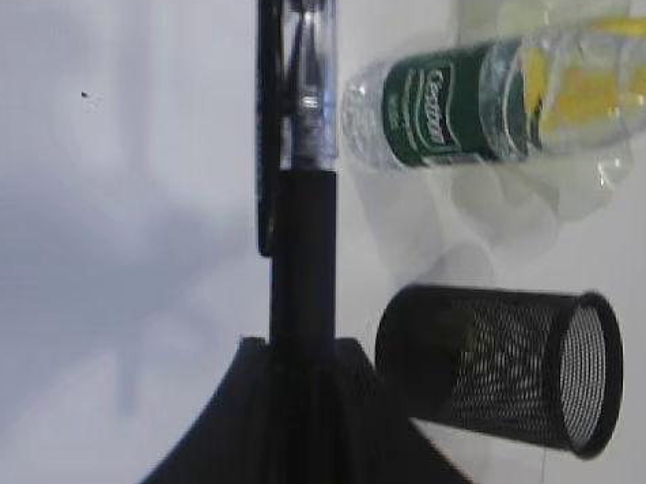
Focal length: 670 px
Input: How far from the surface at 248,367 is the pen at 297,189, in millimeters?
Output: 29 mm
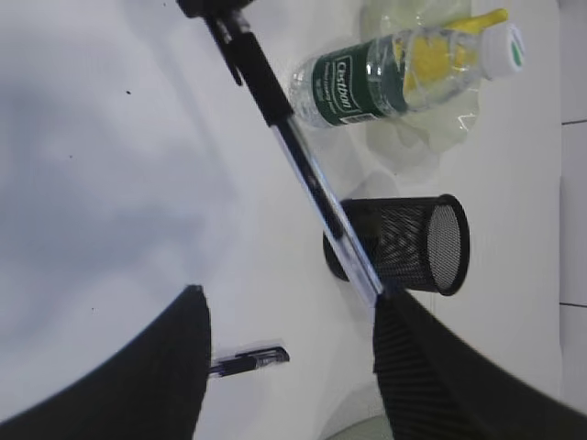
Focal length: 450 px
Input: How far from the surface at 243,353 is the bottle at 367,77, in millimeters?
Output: 229 mm
